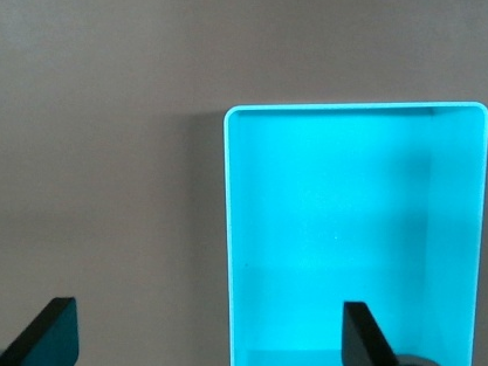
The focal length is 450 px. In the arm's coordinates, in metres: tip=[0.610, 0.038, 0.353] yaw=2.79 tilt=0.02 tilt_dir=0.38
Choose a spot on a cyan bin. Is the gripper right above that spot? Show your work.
Cyan bin: at (354, 201)
Spot straight below the gripper: (235, 166)
Gap right in the picture ~ 0.134 m
Gap up in the picture ~ -0.054 m
Picture right, in the arm's axes = (cos(yaw), sin(yaw)) = (cos(2.79), sin(2.79)) = (-0.939, 0.344)
Picture up, in the arm's axes = (-sin(yaw), cos(yaw)) = (-0.344, -0.939)
Move = gap right * picture right + gap up * picture up = 0.134 * (-0.939, 0.344) + (-0.054) * (-0.344, -0.939) = (-0.107, 0.097) m
Target = tip + move = (0.610, 0.038) + (-0.107, 0.097) = (0.503, 0.135) m
Length of the move = sqrt((-0.107)**2 + 0.097**2) = 0.144 m
Lined up (within 0.02 m)? 0.144 >= 0.02, so no
